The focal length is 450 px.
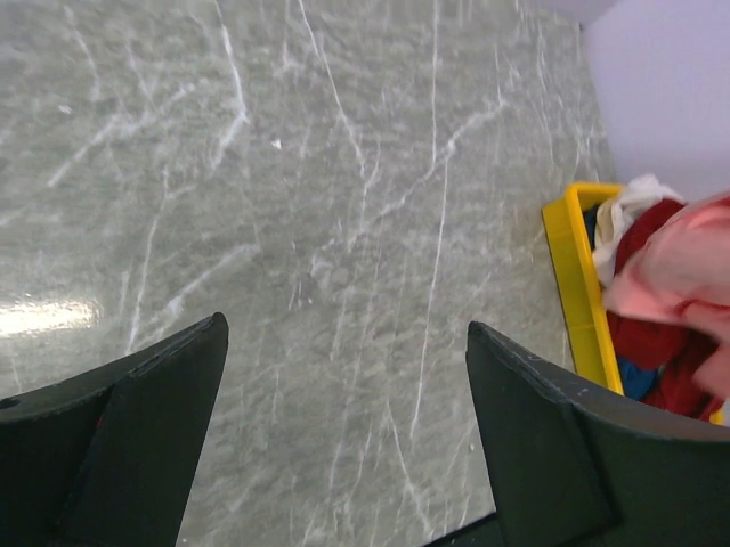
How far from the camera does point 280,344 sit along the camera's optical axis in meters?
0.405

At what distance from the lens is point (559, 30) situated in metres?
0.746

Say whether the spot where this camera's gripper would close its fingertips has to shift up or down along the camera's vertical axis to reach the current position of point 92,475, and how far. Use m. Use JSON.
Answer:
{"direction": "down", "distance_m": 0.017}

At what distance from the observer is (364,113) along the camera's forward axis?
1.651 ft

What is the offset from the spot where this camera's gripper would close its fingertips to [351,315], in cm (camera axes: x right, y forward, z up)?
(-0.6, 29.8, -2.1)

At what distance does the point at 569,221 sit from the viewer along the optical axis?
1.926 feet

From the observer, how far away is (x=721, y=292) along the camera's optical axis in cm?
42.0

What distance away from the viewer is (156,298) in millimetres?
361

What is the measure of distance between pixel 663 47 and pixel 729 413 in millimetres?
576

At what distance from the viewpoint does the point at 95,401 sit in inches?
3.07

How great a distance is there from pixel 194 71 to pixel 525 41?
52.5 cm

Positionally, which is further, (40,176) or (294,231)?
(294,231)

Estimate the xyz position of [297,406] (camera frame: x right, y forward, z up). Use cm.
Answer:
(-6.0, 40.2, -11.7)

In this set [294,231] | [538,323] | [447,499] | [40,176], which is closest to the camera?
[40,176]

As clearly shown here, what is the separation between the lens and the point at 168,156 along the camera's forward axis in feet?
1.268

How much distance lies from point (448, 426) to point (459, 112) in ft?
1.287

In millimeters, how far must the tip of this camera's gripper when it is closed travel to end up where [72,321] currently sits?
278

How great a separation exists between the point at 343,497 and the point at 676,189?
2.247 feet

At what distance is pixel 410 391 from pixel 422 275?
0.419 feet

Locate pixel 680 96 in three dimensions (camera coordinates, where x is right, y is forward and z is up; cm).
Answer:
(49.5, 68.8, 28.1)

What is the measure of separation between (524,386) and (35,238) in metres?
0.365

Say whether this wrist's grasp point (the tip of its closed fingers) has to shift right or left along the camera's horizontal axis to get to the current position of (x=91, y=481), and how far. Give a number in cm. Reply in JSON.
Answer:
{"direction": "left", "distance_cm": 4.1}

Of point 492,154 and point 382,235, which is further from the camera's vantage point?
point 492,154

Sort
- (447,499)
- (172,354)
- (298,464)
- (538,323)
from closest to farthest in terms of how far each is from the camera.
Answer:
(172,354) → (298,464) → (447,499) → (538,323)

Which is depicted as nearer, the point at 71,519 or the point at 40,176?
the point at 71,519

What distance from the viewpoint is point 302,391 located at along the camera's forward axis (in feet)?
1.337

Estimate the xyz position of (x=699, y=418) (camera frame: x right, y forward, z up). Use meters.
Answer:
(0.385, 0.505, -0.163)
